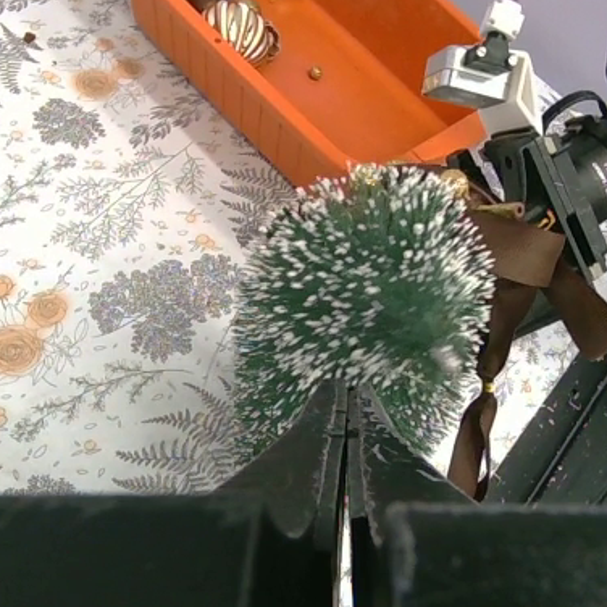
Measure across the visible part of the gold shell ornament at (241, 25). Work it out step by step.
Physical size ≈ 7.1 cm
Opposite edges: (219, 3), (272, 57)
Size in the image = √((272 − 219)² + (57 − 3)²) = 76 px
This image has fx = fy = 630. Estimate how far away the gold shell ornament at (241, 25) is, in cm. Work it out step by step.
Distance from the camera = focal length × physical size ÷ size in the image = 630 × 7.1 ÷ 76 = 58.9 cm
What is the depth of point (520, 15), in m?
0.335
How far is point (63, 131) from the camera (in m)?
0.568
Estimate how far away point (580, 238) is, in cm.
35.6
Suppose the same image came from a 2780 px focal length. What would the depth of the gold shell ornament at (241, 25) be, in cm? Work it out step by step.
Distance from the camera = focal length × physical size ÷ size in the image = 2780 × 7.1 ÷ 76 = 259.7 cm
